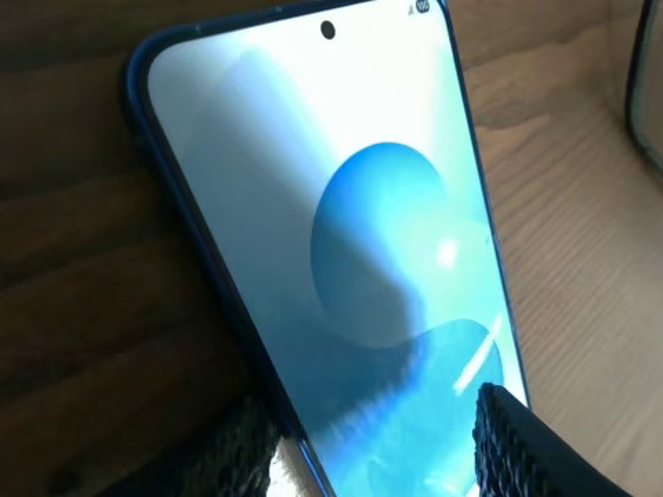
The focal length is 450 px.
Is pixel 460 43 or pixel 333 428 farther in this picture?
pixel 460 43

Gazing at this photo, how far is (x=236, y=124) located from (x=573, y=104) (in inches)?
5.19

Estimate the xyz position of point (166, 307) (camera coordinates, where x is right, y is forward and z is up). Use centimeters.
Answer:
(-3.1, 8.9, -1.1)

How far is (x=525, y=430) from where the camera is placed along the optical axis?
70mm

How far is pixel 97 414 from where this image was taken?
0.279 feet

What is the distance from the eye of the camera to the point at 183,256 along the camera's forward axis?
9.0 centimetres

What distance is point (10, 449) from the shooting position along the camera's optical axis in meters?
0.079

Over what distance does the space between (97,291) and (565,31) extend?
161mm

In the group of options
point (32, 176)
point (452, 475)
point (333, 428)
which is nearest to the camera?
point (32, 176)

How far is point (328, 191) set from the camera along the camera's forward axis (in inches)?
3.64

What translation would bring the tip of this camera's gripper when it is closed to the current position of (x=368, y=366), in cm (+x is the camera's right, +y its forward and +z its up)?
(0.0, 0.6, 0.7)

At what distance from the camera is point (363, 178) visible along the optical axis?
96 mm

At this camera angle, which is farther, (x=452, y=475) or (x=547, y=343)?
(x=547, y=343)

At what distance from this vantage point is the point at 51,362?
80 millimetres

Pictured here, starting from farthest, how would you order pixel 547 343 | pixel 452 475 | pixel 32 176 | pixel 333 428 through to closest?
pixel 547 343
pixel 452 475
pixel 333 428
pixel 32 176

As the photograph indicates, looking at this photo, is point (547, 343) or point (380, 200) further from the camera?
point (547, 343)

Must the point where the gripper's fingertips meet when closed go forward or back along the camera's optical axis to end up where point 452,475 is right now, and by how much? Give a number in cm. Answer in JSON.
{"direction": "forward", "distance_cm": 2.6}

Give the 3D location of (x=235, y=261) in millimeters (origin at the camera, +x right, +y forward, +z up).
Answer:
(-17, 84, -2)

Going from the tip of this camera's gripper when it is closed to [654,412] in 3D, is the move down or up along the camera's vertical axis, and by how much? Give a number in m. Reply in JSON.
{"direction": "down", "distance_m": 0.058}

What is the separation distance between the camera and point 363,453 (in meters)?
0.105

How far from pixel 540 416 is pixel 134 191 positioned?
0.162 m

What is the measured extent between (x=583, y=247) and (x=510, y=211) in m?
0.052

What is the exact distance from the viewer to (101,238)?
0.082 meters

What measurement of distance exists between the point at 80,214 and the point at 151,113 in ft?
0.070

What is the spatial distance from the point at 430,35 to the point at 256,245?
6.3cm

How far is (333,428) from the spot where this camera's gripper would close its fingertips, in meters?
0.010

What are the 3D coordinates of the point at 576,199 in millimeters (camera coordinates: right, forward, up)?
(94, 163, 19)
